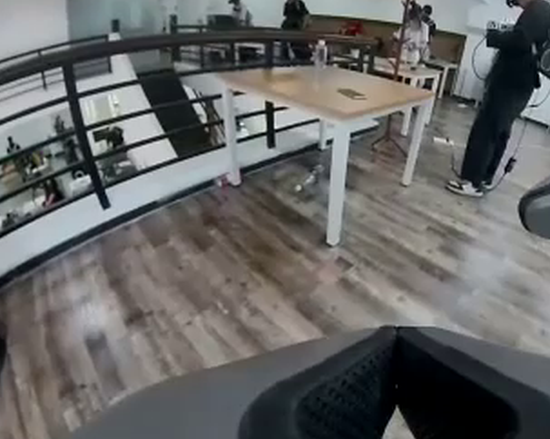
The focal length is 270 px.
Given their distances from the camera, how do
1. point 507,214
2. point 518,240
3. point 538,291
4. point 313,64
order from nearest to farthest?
point 538,291 < point 518,240 < point 507,214 < point 313,64

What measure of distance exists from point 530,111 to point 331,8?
524.8 centimetres

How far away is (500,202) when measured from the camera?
165.7 centimetres

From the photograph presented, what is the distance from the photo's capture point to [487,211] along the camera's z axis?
5.209ft

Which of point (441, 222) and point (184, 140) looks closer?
point (441, 222)

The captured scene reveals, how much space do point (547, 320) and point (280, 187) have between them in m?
1.844

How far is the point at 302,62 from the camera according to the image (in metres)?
2.054

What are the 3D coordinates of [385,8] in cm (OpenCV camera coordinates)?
(202.1, -468.2, 469.3)

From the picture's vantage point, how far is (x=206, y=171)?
2.045 metres

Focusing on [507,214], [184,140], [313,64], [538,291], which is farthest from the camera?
[184,140]

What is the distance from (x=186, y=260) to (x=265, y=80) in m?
1.052

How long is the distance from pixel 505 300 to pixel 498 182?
1.440 meters

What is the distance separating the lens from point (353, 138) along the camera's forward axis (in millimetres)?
2699

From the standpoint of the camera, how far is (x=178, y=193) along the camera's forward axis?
1923 mm

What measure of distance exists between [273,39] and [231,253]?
148.8cm

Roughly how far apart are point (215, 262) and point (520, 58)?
2185mm

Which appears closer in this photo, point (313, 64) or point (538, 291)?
point (538, 291)

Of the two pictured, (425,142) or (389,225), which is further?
(425,142)

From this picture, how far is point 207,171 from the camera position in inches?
80.57

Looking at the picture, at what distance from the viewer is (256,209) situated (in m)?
1.811

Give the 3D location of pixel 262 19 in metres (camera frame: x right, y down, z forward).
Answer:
(-0.666, -4.774, 6.002)

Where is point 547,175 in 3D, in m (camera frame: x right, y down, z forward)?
(2.857, -0.450, 1.935)

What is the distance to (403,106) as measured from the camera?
1.274 metres
